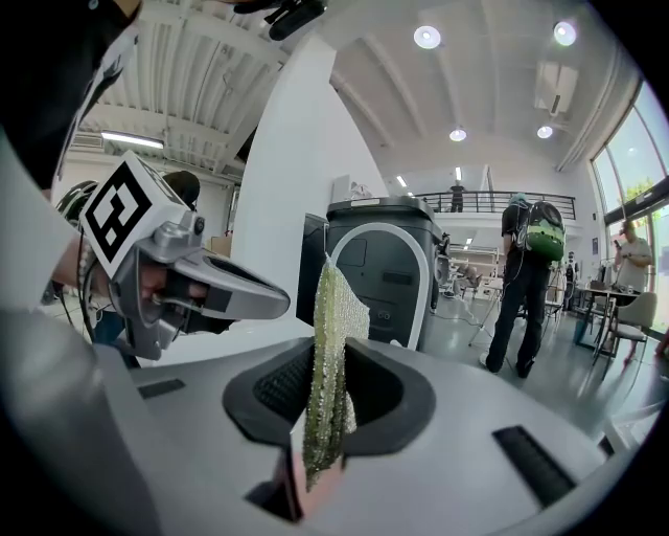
1. Estimate depth: the spot at (355, 246). In centimeters, please. Format: JSON
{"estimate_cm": 71.5}
2. Which is nearer to the camera, would you say: the spot at (415, 324) or the spot at (298, 180)? Format: JSON
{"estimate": "spot at (415, 324)"}
3. In three-dimensional space, how far apart are the spot at (298, 180) and the spot at (437, 166)? In centimeters, please. Format: JSON
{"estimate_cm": 580.3}
4. Distance of the spot at (272, 166) from the lens? In centimeters, please. Format: JSON
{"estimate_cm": 52.8}
5. Camera distance of the spot at (437, 166)? In centimeters, please. Format: JSON
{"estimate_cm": 425.0}
